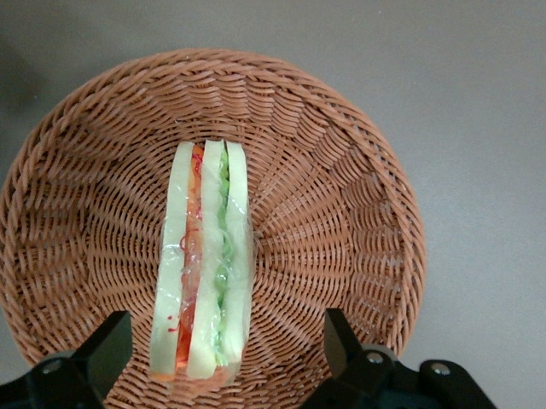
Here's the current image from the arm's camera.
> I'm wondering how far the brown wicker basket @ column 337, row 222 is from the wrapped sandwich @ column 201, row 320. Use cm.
13.2 centimetres
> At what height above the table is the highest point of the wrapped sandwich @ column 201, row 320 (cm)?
11.2 centimetres
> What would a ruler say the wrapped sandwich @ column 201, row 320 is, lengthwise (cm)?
14.7 centimetres
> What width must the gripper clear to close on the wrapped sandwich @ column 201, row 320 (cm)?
5.3 centimetres
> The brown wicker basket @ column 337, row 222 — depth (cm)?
25.9 centimetres
